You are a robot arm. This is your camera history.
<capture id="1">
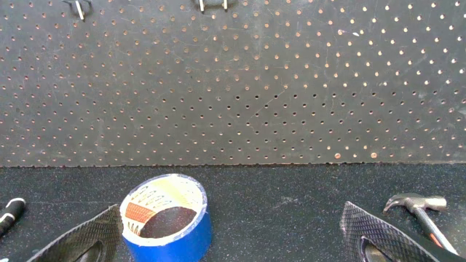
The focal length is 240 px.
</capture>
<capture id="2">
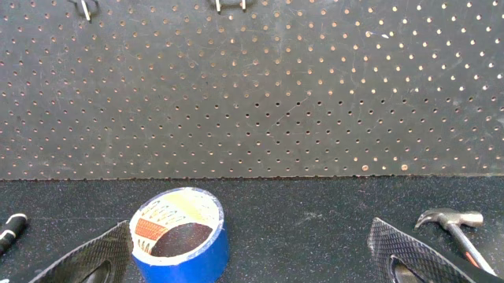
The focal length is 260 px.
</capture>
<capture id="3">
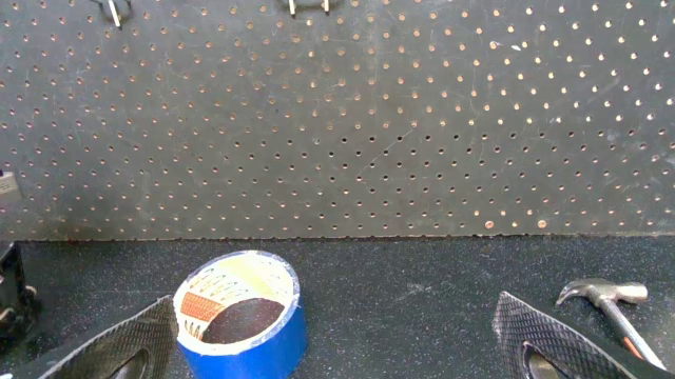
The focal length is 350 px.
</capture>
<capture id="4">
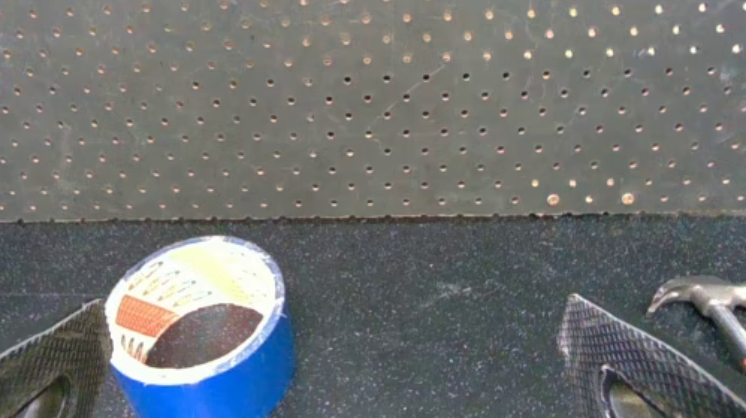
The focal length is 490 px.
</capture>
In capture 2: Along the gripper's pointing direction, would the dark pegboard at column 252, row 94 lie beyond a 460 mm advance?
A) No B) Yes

A

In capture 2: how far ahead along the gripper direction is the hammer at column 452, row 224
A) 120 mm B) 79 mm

A

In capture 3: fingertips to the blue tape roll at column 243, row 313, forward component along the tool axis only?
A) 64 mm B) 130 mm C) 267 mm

B

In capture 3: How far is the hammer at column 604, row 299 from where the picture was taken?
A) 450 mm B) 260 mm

B

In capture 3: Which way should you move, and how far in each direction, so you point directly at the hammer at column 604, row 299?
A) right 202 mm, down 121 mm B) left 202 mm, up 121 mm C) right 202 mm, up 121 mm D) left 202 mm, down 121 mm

A

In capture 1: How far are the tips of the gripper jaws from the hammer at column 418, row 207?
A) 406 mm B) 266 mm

B

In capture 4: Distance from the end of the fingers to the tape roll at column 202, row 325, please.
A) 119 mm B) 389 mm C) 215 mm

C

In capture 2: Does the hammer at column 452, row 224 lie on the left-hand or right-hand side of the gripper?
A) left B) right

B

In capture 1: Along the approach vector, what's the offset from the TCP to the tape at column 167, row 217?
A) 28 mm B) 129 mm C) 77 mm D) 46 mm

B

